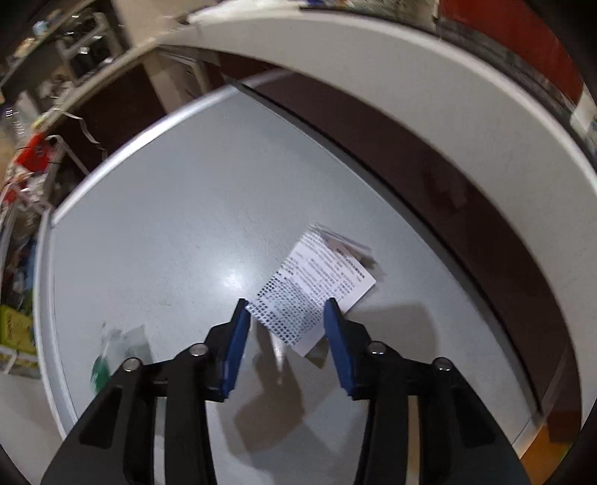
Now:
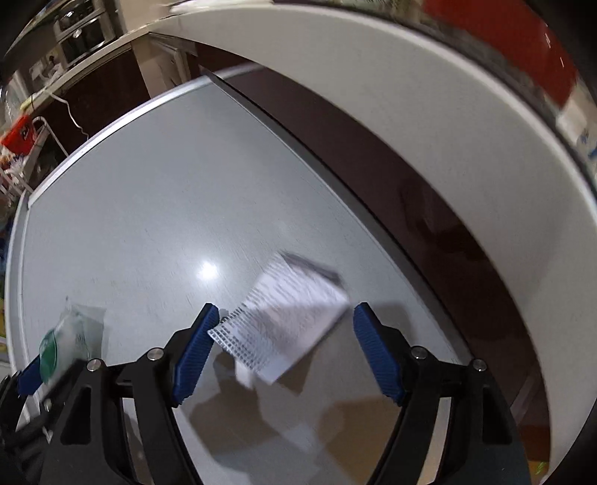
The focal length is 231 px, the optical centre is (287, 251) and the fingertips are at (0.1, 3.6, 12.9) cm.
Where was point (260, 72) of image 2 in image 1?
[289, 78]
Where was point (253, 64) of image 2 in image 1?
[280, 70]
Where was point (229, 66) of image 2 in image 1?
[254, 73]
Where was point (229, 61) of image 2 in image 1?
[256, 70]
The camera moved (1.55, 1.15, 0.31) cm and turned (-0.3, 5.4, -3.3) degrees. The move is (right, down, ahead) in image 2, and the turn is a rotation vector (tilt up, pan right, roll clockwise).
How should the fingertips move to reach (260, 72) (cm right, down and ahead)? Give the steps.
In image 1: (289, 78)
Lens distortion: too large to triangulate
Depth ≈ 14.2 cm
Right of the camera ≈ -2.2 cm
Down from the camera ≈ -14.3 cm
Offset = (right, down, depth) - fingertips = (-2.2, -14.3, 14.2) - (0.1, 3.6, 12.9) = (-2.3, -17.9, 1.3) cm
Is that point where the fingertips would close? no
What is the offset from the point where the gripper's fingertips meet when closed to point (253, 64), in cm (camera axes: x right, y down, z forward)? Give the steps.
In image 1: (280, 70)
Lens distortion: too large to triangulate
Depth ≈ 14.1 cm
Right of the camera ≈ -2.8 cm
Down from the camera ≈ -15.3 cm
Offset = (right, down, depth) - fingertips = (-2.8, -15.3, 14.1) - (0.1, 3.6, 12.9) = (-2.9, -18.9, 1.2) cm
Is that point where the fingertips would close? no
